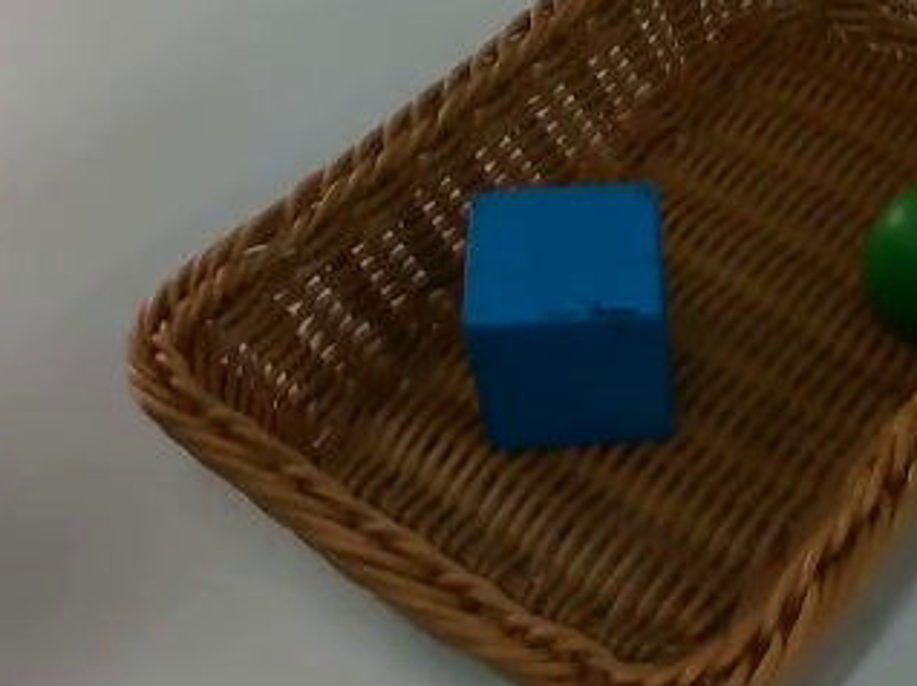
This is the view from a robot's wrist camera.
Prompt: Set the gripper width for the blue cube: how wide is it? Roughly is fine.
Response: 2 in.

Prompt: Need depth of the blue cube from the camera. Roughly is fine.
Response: 17 in.

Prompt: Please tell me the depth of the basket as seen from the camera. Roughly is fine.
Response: 23 in.

